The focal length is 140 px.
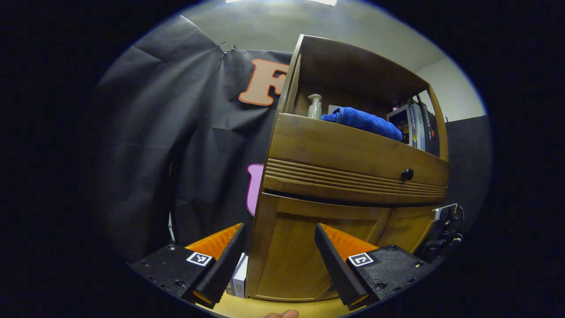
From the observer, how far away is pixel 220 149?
0.540m

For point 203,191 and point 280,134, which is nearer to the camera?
point 280,134

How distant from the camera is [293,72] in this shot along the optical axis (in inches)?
10.85

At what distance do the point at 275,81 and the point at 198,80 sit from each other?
384 mm

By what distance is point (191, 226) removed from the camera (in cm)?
47.9

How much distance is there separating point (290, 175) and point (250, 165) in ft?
1.319

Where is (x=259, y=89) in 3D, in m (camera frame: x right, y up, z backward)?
(-0.115, 0.394, -0.595)

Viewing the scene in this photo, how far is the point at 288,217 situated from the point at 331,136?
0.163 meters

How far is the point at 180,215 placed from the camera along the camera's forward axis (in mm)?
453

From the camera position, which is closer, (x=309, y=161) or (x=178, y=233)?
(x=309, y=161)

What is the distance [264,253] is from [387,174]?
0.287m

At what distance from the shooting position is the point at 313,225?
0.215 meters

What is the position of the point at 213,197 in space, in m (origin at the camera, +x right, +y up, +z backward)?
(-0.293, -0.171, -0.527)

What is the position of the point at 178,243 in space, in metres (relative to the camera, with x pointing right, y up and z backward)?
(-0.509, -0.454, -0.428)

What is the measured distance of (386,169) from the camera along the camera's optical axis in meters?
0.199

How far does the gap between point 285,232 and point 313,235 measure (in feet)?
0.165

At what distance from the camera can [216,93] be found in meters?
0.552

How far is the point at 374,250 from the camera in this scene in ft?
0.219

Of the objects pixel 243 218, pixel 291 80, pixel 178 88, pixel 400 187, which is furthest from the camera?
pixel 243 218

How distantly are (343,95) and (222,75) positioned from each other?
0.641 metres

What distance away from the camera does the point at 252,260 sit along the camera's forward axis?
224 mm

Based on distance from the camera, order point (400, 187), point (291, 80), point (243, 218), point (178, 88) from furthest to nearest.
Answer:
point (243, 218) → point (178, 88) → point (291, 80) → point (400, 187)

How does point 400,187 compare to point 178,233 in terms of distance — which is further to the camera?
point 178,233
